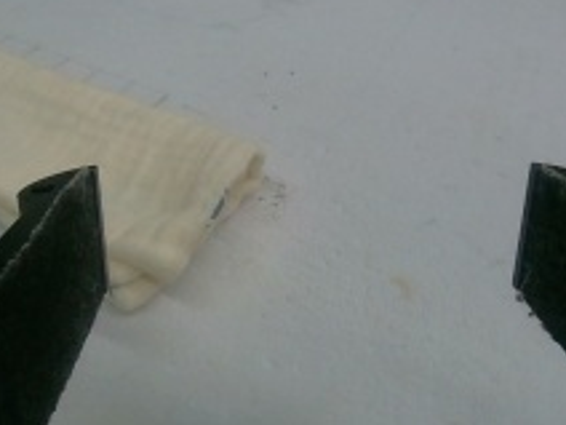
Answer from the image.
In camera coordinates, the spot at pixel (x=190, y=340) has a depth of 17.6 centimetres.
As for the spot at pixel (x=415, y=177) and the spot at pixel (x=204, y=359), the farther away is the spot at pixel (x=415, y=177).
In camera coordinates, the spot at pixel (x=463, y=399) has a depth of 17.1 centimetres.
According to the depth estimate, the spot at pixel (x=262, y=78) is 27.2 centimetres from the camera.
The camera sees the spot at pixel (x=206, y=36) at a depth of 29.5 centimetres.
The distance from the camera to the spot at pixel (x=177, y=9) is 31.3 centimetres.
